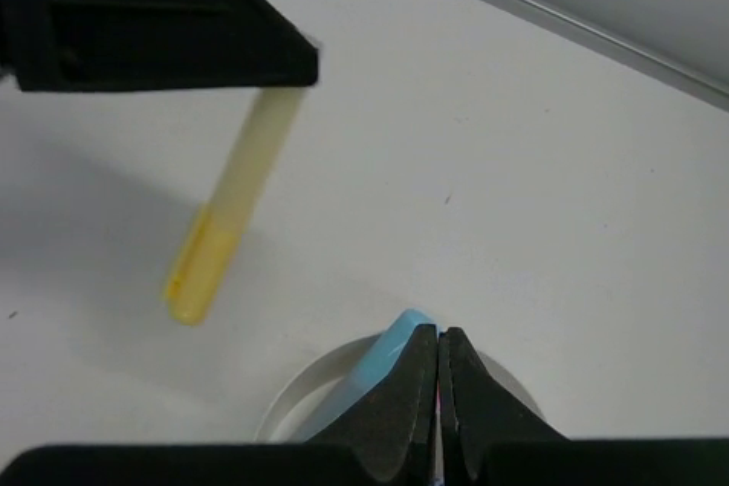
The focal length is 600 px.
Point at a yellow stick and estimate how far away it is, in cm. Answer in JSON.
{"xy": [217, 230], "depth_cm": 21.7}
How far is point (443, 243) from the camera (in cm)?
42.9
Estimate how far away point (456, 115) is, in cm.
48.1
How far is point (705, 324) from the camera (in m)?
0.47
